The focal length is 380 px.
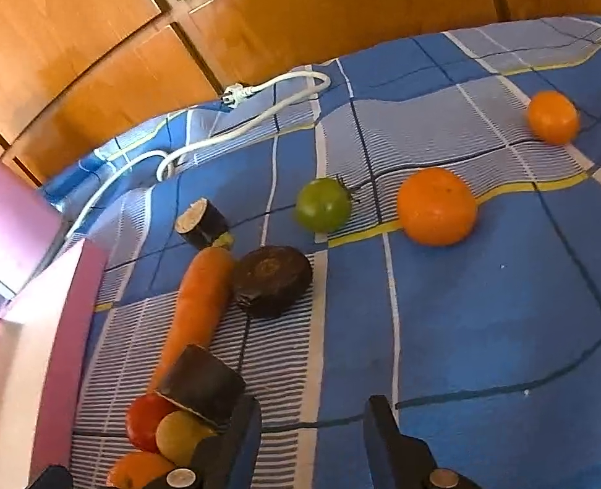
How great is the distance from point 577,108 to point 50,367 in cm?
41.2

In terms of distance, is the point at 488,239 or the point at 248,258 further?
the point at 248,258

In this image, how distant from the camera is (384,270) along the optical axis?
7.48 inches

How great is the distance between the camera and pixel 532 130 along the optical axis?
0.714 ft

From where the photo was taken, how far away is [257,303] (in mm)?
191

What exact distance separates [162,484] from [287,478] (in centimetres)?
7.7

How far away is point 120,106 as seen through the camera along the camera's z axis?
0.493 m

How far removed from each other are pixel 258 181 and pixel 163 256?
0.097 m

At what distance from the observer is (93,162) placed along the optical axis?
1.716 feet

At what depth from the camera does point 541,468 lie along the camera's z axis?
0.293 feet

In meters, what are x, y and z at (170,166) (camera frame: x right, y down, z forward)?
(-0.138, -0.086, 0.385)

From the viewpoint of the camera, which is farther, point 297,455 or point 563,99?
point 563,99

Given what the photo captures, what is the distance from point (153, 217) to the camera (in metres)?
0.344

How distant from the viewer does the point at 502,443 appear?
10.4 centimetres

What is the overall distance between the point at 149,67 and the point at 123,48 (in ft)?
0.165

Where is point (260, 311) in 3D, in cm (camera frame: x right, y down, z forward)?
(-2.1, 3.5, 19.4)

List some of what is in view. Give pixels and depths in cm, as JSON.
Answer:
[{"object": "blue checked cloth", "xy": [505, 306], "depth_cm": 14.4}]
